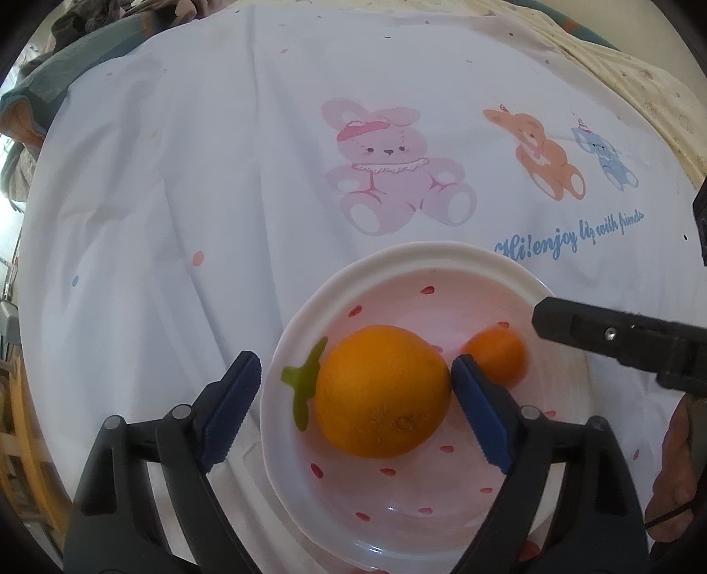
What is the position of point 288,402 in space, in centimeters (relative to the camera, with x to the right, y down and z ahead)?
(-3.3, 5.9, 12.3)

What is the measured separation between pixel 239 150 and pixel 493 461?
9.86 inches

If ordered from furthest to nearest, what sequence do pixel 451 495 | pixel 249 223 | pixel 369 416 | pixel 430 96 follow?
pixel 430 96 → pixel 249 223 → pixel 451 495 → pixel 369 416

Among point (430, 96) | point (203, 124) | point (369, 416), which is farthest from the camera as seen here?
point (430, 96)

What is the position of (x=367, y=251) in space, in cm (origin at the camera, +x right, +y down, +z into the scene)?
(0.8, -2.0, 17.6)

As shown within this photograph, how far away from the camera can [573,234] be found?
0.180 metres

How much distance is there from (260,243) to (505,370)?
0.163m

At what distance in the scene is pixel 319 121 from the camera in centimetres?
21.5

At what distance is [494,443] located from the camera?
0.065m

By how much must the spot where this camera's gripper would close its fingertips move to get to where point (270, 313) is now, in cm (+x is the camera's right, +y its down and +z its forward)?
(-4.9, -1.8, 2.1)

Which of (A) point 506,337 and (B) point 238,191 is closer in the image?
(A) point 506,337

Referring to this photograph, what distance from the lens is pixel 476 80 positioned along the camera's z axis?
25.9 cm

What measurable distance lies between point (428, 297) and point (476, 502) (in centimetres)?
13.8

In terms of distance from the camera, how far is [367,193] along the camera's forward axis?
7.57 inches

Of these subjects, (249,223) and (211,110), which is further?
(211,110)

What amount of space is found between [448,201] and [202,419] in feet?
0.657

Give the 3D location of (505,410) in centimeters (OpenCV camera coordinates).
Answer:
(4.8, 4.1, 7.1)

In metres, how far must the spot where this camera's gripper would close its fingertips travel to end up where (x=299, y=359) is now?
0.028

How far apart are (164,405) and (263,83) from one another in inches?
11.97

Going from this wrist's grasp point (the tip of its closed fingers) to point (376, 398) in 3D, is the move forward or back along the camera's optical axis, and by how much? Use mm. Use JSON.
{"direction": "back", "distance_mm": 34}

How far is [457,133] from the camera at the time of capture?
0.217 metres

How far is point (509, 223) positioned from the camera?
0.183 m

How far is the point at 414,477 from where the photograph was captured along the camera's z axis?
4.91 inches

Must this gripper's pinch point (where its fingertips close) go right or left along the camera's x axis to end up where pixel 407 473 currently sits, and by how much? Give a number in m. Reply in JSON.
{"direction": "right", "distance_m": 0.030}

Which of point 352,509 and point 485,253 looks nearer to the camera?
point 352,509

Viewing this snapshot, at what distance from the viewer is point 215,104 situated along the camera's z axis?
0.689 ft

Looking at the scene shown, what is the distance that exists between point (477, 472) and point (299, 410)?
0.376 feet
